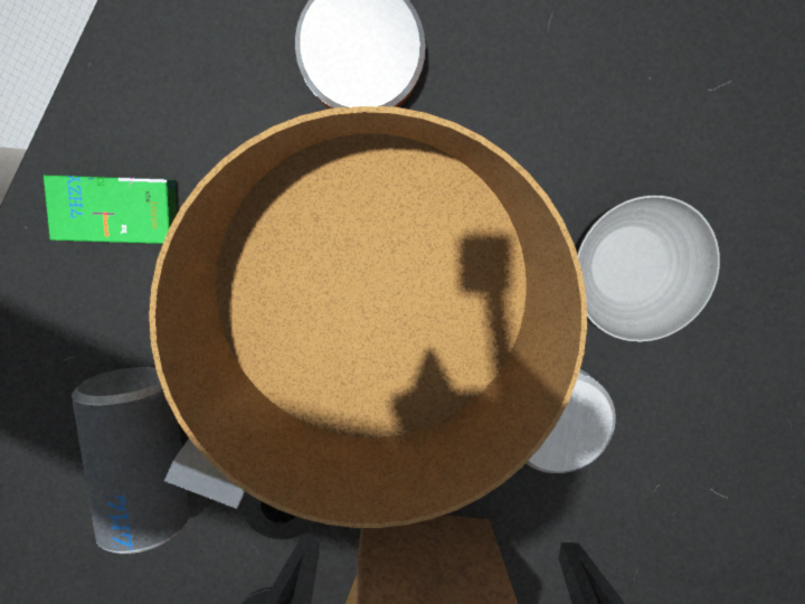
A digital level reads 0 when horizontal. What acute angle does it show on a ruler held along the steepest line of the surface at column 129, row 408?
28 degrees.
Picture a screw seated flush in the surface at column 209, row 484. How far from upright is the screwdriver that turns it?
0 degrees.
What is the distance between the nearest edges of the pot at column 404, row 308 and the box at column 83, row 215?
2.8 centimetres.
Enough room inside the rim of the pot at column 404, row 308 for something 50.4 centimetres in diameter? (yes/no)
No.
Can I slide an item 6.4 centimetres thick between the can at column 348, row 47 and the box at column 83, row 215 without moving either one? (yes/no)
Yes.
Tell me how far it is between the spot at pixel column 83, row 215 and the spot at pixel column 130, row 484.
19.2 centimetres.
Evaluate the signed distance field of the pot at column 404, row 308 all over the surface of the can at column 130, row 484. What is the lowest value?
3.6 centimetres.
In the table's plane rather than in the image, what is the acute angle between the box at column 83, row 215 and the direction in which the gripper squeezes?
1 degree.
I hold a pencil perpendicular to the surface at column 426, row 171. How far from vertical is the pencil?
0 degrees.
